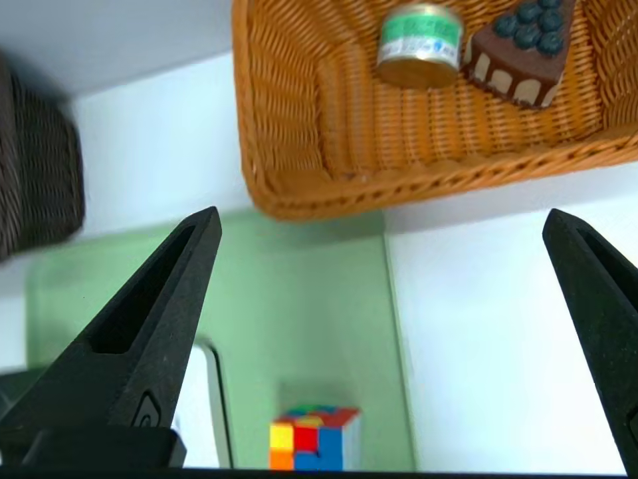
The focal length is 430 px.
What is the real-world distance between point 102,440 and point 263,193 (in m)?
0.25

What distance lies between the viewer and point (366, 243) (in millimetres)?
364

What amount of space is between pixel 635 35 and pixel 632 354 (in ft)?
0.98

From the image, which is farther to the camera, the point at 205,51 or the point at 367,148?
the point at 205,51

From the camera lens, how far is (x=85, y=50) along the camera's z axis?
0.41 meters

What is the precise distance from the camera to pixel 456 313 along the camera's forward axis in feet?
1.10

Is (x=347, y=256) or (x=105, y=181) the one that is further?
(x=105, y=181)

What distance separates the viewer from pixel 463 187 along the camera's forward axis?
0.26m

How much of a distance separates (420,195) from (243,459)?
0.28 m

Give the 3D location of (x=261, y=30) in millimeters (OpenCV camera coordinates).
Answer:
(-44, -160, 335)

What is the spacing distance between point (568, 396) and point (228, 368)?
27.7 cm

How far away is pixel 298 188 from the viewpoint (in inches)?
12.80

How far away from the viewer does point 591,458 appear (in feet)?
0.96

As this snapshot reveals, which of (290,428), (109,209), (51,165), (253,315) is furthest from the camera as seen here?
(109,209)

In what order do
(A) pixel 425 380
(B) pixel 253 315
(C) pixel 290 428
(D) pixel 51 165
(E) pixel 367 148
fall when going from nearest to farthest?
1. (C) pixel 290 428
2. (A) pixel 425 380
3. (E) pixel 367 148
4. (B) pixel 253 315
5. (D) pixel 51 165

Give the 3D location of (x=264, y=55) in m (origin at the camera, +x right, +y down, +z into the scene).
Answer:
(-0.042, -0.143, 0.338)

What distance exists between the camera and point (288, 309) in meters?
0.38

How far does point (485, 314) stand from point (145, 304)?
29.3cm

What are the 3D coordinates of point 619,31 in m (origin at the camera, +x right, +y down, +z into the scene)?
(0.210, -0.145, 0.287)

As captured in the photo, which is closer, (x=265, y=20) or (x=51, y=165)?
(x=265, y=20)

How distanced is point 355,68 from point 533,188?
0.18 meters

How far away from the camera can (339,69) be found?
1.246 ft

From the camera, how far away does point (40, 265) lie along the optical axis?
47.2cm
